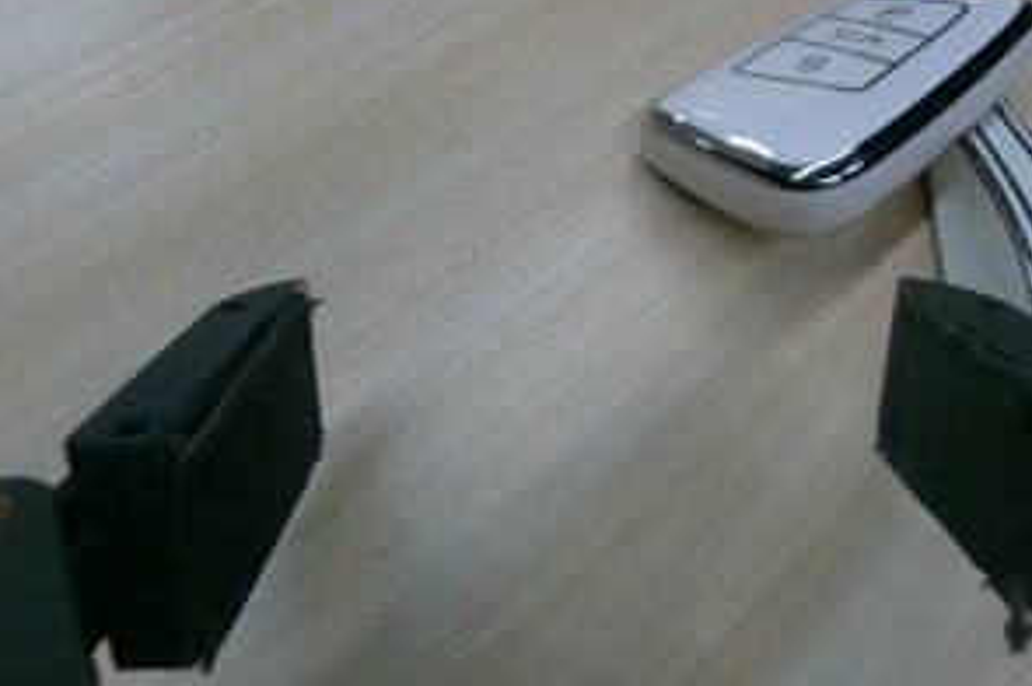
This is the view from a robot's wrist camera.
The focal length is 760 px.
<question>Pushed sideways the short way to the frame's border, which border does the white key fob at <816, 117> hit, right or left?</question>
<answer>right</answer>
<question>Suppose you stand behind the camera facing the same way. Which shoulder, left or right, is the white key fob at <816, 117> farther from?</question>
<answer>left</answer>
